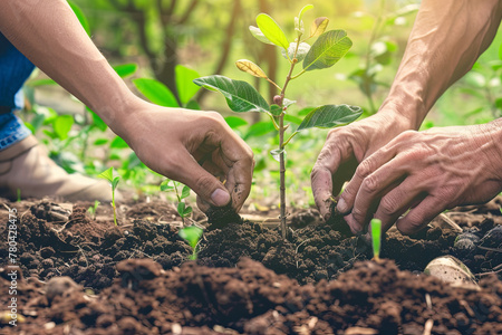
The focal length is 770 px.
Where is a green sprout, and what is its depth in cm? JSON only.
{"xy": [279, 105], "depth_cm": 72.4}
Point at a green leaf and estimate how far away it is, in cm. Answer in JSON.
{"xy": [235, 93], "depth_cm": 72.1}
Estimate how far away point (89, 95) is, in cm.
70.8
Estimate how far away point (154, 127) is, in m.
0.692
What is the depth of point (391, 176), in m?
0.722
